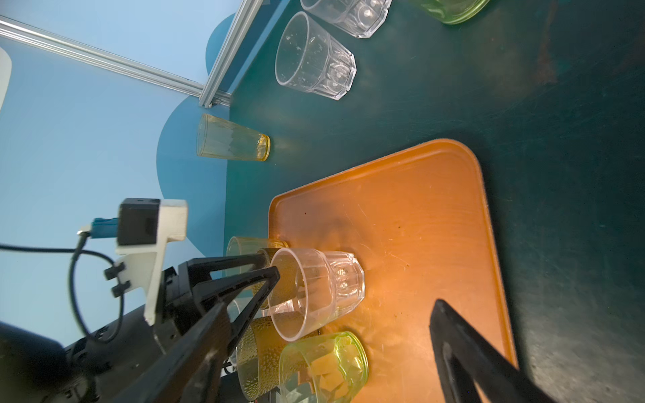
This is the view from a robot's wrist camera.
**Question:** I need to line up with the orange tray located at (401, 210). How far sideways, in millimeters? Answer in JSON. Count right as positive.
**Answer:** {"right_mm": 85}

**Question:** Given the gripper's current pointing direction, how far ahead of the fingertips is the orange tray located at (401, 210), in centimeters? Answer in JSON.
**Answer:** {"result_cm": 14.1}

